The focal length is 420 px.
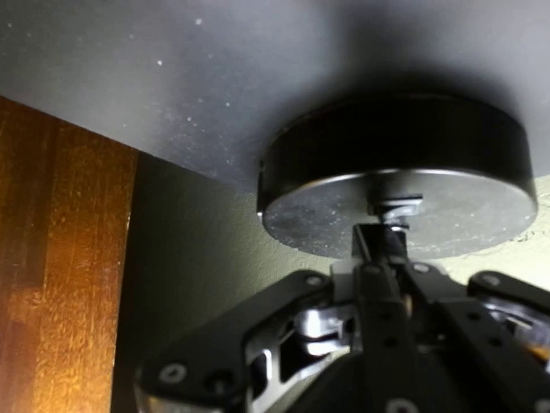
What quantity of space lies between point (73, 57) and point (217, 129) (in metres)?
0.058

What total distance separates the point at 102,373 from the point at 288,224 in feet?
0.610

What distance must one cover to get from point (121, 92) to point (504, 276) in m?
0.143

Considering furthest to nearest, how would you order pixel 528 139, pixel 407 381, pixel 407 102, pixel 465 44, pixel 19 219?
pixel 19 219
pixel 528 139
pixel 407 102
pixel 465 44
pixel 407 381

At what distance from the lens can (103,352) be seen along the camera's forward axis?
0.954ft

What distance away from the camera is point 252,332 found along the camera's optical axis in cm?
9.8

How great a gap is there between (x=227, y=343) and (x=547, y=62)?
12.7 centimetres

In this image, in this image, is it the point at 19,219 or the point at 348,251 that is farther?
the point at 19,219

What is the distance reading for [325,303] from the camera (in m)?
0.119

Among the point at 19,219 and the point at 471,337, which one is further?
the point at 19,219

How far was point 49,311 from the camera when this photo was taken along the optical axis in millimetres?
275

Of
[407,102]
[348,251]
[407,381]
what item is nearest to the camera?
[407,381]

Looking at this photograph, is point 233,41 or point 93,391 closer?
point 233,41

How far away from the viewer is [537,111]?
0.501 feet

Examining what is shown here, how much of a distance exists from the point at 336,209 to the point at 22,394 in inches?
8.77

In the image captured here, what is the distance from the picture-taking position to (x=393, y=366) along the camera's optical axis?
78mm

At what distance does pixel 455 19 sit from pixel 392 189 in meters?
0.058

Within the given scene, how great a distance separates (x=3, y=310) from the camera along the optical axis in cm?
26.0

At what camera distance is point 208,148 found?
0.193 metres

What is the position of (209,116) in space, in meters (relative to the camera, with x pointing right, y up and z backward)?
(-0.026, 0.036, -0.169)

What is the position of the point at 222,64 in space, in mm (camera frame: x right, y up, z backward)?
(-17, 47, -139)

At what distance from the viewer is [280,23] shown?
0.121 meters

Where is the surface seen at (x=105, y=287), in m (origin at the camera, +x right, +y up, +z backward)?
(-0.119, -0.057, -0.300)
